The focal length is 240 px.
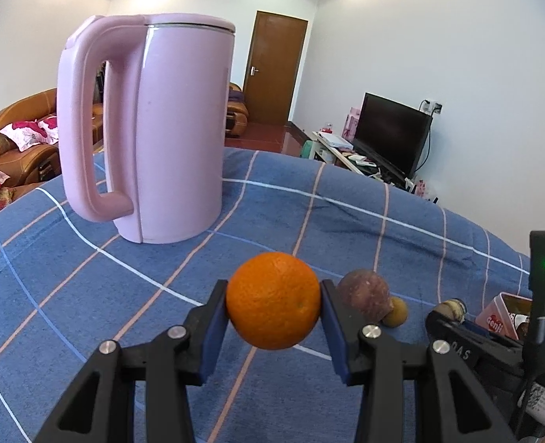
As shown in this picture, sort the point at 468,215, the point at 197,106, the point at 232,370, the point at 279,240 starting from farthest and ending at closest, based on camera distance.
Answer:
the point at 468,215 → the point at 279,240 → the point at 197,106 → the point at 232,370

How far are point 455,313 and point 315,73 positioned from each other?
3771mm

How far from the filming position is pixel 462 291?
22.4 cm

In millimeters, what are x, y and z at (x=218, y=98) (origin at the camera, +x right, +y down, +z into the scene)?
(-49, -112, 195)

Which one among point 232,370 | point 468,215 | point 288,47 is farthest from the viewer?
point 288,47

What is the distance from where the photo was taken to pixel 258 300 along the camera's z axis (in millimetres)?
92

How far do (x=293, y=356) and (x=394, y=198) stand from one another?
223 mm

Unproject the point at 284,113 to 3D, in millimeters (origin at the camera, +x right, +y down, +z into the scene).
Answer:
(207, -1947, 4047)

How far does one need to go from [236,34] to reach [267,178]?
13.531 ft

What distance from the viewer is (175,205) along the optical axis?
214 millimetres

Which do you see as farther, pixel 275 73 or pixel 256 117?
pixel 256 117

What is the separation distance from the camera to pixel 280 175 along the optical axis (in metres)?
0.300

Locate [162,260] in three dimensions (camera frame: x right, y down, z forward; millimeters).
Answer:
(-103, 36, 207)

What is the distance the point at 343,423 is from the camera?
0.365ft

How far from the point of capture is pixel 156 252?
8.43 inches

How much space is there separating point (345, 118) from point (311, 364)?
263.2 cm

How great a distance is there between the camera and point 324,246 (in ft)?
0.842

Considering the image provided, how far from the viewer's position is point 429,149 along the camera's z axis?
1299 millimetres

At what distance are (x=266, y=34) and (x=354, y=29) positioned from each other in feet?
5.828

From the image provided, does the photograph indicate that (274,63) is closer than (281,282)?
No

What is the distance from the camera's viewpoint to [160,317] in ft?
0.515

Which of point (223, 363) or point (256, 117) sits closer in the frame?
point (223, 363)

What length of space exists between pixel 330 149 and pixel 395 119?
612mm
